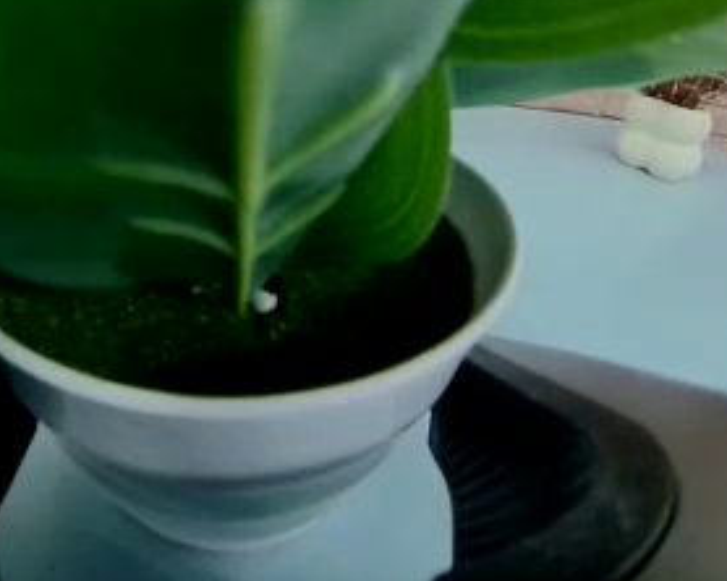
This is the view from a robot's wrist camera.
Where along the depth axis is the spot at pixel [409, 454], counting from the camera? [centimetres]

The estimated depth of the spot at pixel [409, 454] from the camera is 14.9 cm.

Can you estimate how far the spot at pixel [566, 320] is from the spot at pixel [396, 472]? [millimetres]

The straight-line distance between the spot at pixel [396, 472] and the spot at pixel [566, 320] is 125 mm.

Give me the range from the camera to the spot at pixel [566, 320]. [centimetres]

The spot at pixel [566, 320] sits 21.6 cm from the camera.

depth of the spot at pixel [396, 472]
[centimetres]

The distance from the camera to the spot at pixel [396, 472] is 14.2 cm.

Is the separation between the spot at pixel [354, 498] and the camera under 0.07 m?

no

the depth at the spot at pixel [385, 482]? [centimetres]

The camera is separated from the spot at pixel [385, 482] by 13.8 cm.

